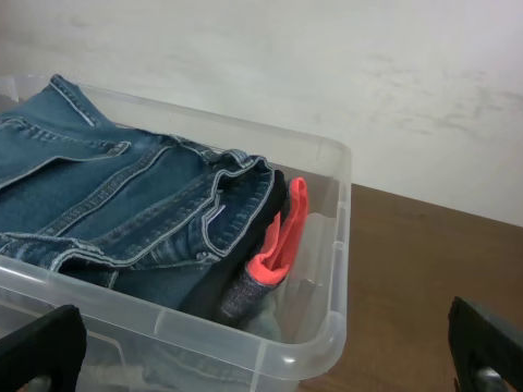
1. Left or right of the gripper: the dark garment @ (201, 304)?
Should be left.
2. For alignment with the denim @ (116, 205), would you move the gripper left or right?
Left!
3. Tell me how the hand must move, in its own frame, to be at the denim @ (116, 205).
The TCP reaches the denim @ (116, 205) after a tool-frame translation of 99 mm left, 42 mm down and 157 mm forward.
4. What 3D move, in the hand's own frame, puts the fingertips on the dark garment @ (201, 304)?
You'd move 32 mm left, 84 mm down and 101 mm forward.
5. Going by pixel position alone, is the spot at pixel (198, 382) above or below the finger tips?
The spot at pixel (198, 382) appears below the finger tips in the camera image.
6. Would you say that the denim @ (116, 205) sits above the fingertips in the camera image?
Yes.
